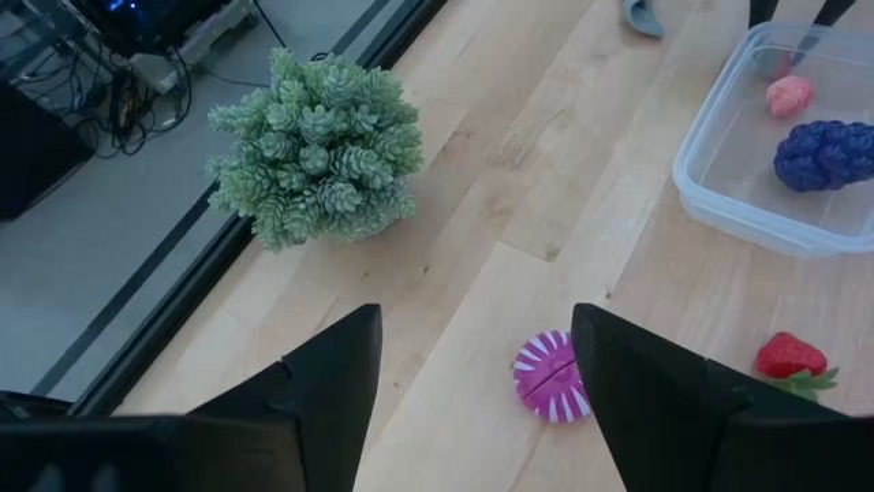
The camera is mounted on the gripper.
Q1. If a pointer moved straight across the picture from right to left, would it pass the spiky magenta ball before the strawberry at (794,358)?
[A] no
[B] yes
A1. A

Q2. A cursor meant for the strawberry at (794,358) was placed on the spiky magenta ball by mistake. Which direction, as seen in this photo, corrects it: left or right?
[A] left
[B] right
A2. B

